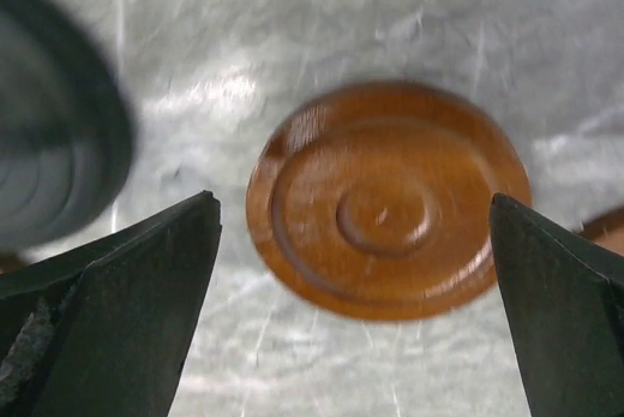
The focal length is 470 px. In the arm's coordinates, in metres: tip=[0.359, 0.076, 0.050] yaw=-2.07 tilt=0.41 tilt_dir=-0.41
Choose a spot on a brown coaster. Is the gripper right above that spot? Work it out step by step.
Brown coaster: at (376, 182)
Going straight down, the gripper lands at: (359, 161)
Offset right in the image ~ 0.007 m
Offset up in the image ~ -0.008 m
Image right, in the arm's axes = (cos(yaw), sin(yaw)) = (cos(-2.07), sin(-2.07)) = (-0.479, -0.878)
Image up, in the arm's axes = (-sin(yaw), cos(yaw)) = (0.878, -0.479)
Move = offset right * image right + offset up * image up = 0.007 * (-0.479, -0.878) + (-0.008) * (0.878, -0.479) = (-0.010, -0.002) m
Target = tip + move = (0.359, 0.076) + (-0.010, -0.002) = (0.349, 0.074) m
Distance to move = sqrt((-0.010)**2 + (-0.002)**2) = 0.010 m
Lined up (within 0.02 m)? 0.010 < 0.02, so yes
